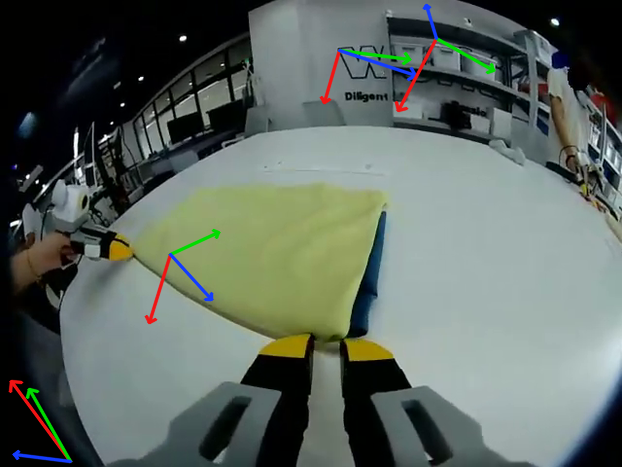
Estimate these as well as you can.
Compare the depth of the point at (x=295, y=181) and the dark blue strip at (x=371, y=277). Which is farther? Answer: The point at (x=295, y=181) is more distant.
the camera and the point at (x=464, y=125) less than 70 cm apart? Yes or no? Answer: no
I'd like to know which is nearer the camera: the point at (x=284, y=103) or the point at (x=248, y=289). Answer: Pretty sure it's the point at (x=248, y=289).
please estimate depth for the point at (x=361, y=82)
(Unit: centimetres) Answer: It's roughly 184.2 cm from the lens.
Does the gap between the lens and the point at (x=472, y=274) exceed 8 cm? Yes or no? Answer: yes
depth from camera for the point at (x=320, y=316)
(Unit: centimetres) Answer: Approximately 12.5 cm.
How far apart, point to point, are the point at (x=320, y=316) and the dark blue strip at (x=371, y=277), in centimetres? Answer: Looks like 5.0 cm.
